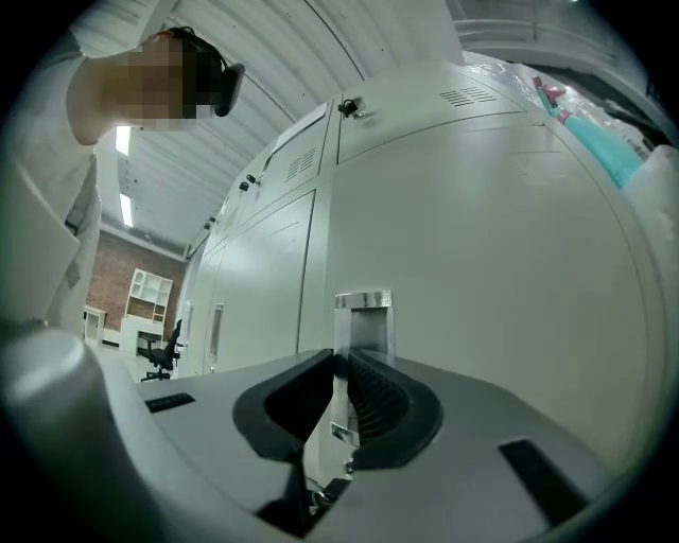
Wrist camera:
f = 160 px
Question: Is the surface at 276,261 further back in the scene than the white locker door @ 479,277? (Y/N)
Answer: Y

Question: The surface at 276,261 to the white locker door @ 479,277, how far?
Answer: 0.201 m

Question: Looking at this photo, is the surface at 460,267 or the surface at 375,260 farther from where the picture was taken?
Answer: the surface at 375,260

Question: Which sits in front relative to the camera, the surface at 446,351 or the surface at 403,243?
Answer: the surface at 446,351

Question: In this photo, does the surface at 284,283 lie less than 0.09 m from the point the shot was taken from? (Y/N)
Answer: N

